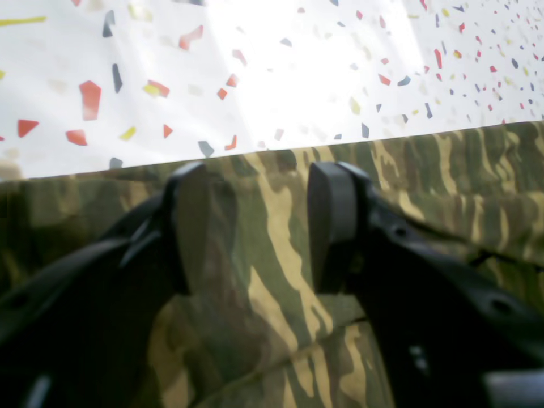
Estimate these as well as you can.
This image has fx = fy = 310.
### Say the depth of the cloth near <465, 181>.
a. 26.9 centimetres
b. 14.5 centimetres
a. 26.9 centimetres

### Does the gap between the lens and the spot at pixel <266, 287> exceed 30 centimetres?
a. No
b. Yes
a. No

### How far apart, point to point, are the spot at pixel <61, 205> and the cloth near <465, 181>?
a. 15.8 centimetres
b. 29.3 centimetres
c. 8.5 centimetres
b. 29.3 centimetres

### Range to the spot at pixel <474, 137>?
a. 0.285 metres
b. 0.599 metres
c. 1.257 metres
a. 0.285 metres

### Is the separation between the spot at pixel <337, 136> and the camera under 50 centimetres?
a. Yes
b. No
a. Yes

